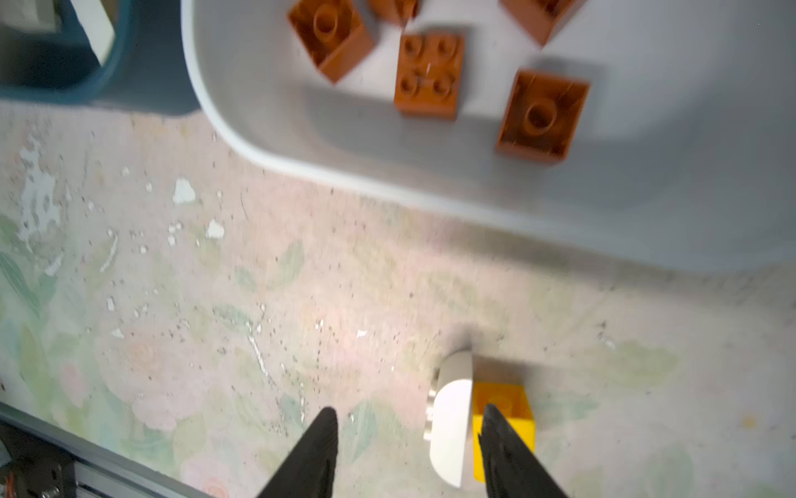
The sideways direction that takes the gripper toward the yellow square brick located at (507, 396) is right.
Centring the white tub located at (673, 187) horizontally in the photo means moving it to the left.
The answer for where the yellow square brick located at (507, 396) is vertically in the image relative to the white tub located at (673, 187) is down.
